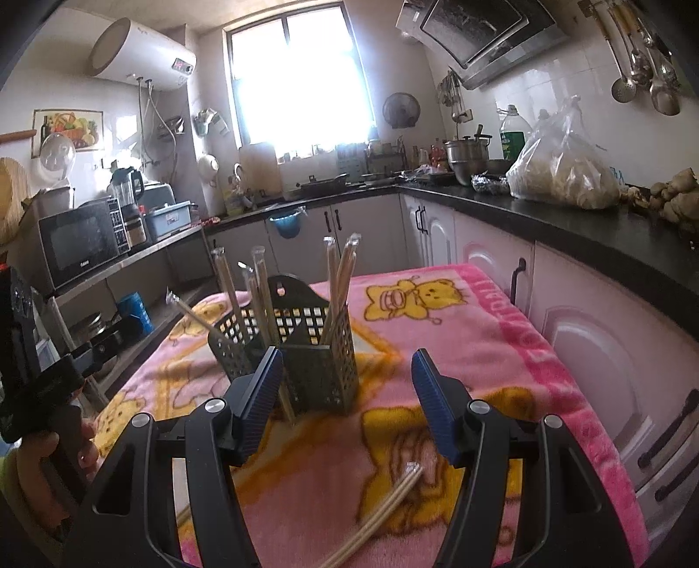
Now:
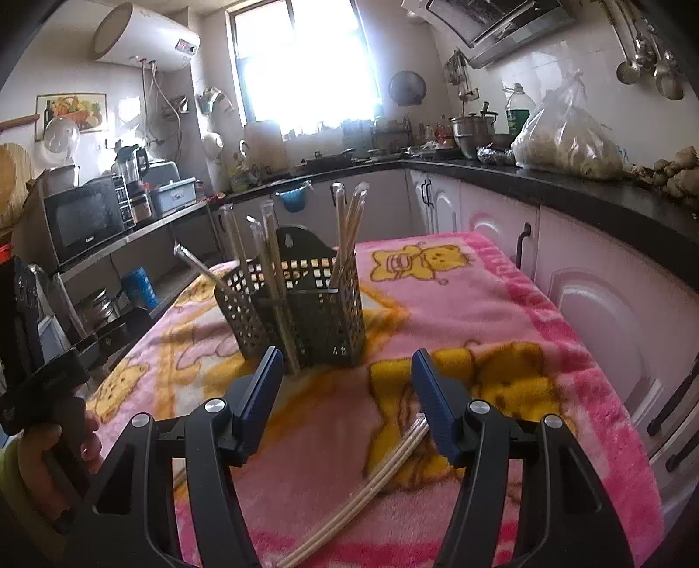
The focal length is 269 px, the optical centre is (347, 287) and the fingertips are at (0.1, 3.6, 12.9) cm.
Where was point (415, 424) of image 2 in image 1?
[406, 473]
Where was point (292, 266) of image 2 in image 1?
[285, 314]
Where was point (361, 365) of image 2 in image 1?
[354, 413]
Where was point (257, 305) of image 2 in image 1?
[251, 355]
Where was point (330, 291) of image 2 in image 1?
[321, 347]
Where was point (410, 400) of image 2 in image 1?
[401, 449]
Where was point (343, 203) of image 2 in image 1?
[334, 256]
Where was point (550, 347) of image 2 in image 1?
[541, 391]
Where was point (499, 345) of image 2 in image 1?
[490, 392]
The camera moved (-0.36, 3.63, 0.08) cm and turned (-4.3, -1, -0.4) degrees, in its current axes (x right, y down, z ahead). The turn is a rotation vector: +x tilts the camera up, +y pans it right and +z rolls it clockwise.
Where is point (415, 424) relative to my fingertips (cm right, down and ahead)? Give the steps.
Same point in image 1: (406, 473)
Lens distortion: too large to triangulate
Depth ≈ 22.3 cm
Right of the camera ≈ 6.4 cm
Down from the camera ≈ 12.9 cm
Offset = (right, down, depth) - fingertips = (6.4, 12.9, 22.3) - (0.1, 3.6, 12.9) = (6.3, 9.3, 9.4) cm
Is that point where the fingertips would close? no
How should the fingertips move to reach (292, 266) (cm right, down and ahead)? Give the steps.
Same point in image 1: (285, 314)
Lens distortion: small
With the camera's turn undone = (285, 314) rotated by (4.3, 1, 0.4) degrees = (290, 293)
Disparity in y = 293 - 266 = 27 px
Pixels from centre = 293 - 287 = 6 px
Depth = (focal length * move down - pixels from centre * move ahead) / disparity = (269 * 3.63 - 6 * 0.08) / 27 = (976.47 - 0.48) / 27 = 975.99 / 27 = 36.1 cm
Right of the camera = (x - centre x) * depth / focal length = (292 - 347) * 36.1 / 269 = -7.4 cm
Down from the camera = (y - centre y) * depth / focal length = (266 - 287) * 36.1 / 269 = -2.8 cm
Offset = (right, down, depth) - fingertips = (-7.4, -2.8, 36.1) - (0.1, 3.6, 12.9) = (-7.5, -6.4, 23.2) cm
Is that point where the fingertips would close? no
